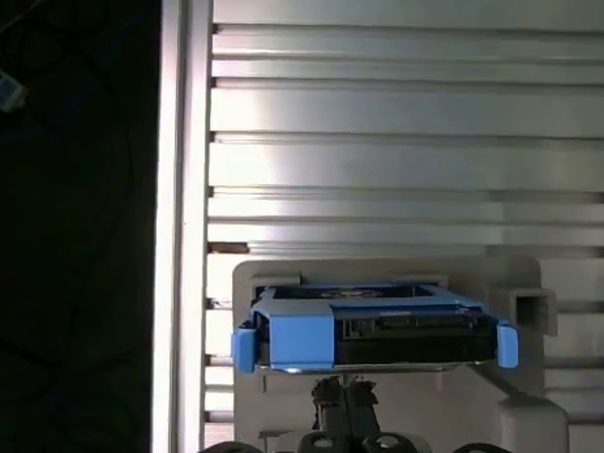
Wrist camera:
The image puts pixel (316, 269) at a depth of 36.4cm.
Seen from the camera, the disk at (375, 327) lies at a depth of 21.4cm.
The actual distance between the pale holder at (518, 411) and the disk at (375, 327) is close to 7.7cm.
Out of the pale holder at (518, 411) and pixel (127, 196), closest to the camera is the pale holder at (518, 411).
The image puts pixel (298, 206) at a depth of 37.1cm.
